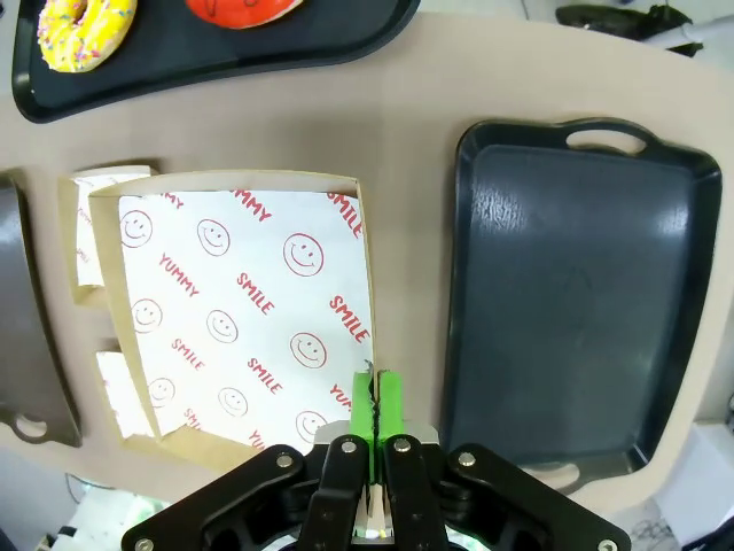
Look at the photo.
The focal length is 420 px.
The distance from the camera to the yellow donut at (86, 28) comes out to 26.7 centimetres.
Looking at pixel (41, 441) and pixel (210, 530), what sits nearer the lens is pixel (210, 530).
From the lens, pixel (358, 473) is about 8.9 centimetres away.
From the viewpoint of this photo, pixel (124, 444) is 44.8 centimetres away.
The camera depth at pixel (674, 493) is 139.0 centimetres.
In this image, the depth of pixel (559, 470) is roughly 43.9 centimetres.
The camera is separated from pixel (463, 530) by 9.2 centimetres.
